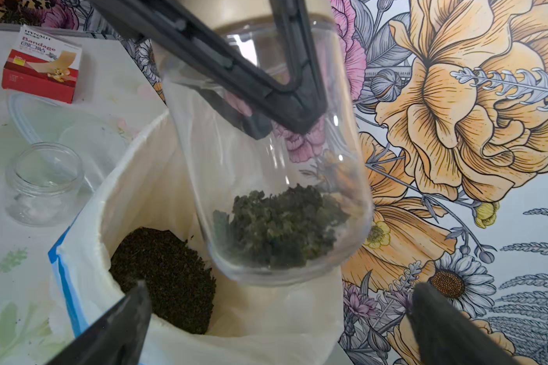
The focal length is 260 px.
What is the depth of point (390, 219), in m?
0.51
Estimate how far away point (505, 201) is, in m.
0.41
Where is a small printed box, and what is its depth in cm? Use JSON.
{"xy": [41, 67], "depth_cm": 50.4}
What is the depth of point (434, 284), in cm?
49.3
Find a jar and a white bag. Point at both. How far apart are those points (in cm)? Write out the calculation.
Jar: at (46, 169), depth ≈ 44.4 cm
White bag: at (273, 327), depth ≈ 28.9 cm
Gap across the image ≈ 41.6 cm
Depth gap = 44.4 - 28.9 = 15.5 cm
Total distance = √(gap across the image² + depth gap²) = √(41.6² + 15.5²) = 44.4 cm
